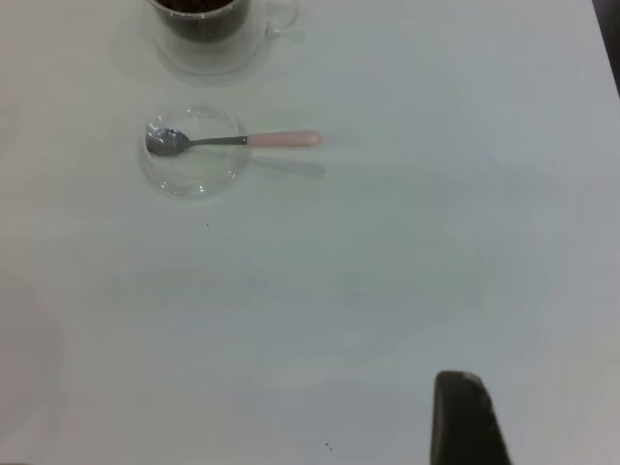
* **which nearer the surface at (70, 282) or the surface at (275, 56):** The surface at (70, 282).
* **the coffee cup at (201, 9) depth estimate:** 22 inches.
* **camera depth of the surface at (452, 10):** 25 inches.
